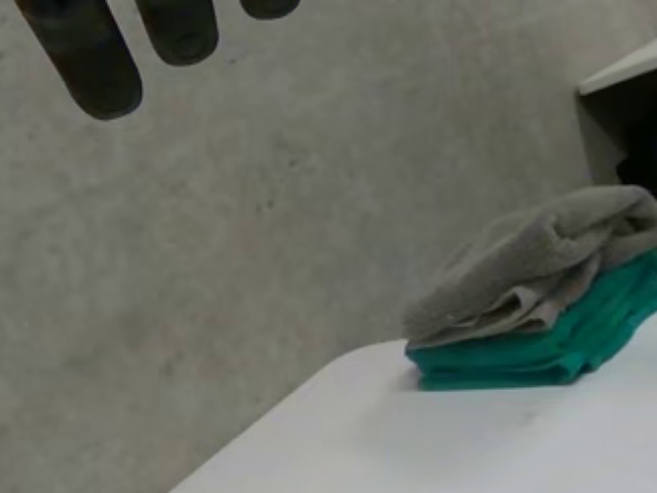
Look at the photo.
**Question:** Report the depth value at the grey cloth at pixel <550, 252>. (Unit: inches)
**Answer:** Its depth is about 23.0 in.

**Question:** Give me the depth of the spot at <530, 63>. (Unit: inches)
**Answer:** 62.9 in or so.

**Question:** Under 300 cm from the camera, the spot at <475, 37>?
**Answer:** yes

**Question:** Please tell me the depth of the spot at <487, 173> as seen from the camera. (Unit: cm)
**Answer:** I'd estimate 138.5 cm.

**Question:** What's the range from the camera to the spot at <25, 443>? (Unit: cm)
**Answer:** Roughly 72.3 cm from the viewpoint.

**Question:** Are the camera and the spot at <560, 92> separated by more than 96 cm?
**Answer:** yes

